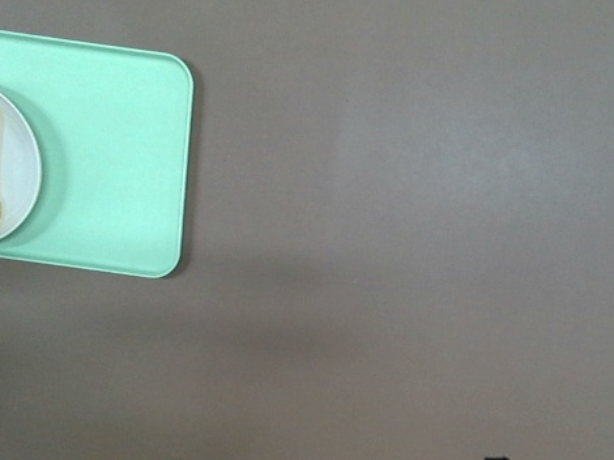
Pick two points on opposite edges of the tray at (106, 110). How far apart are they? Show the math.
Real size ≈ 26.6 cm
Opposite edges: (48, 262), (77, 42)
Apparent size = √((77 − 48)² + (262 − 42)²) = 222 px
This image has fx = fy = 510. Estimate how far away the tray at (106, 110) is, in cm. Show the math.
Depth = focal length × real size ÷ apparent size = 510 × 26.6 ÷ 222 = 61.1 cm
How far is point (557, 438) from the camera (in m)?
0.650
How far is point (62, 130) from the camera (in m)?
0.602
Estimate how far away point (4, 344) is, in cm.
64.7
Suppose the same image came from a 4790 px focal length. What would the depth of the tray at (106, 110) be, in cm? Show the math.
Depth = focal length × real size ÷ apparent size = 4790 × 26.6 ÷ 222 = 573.9 cm
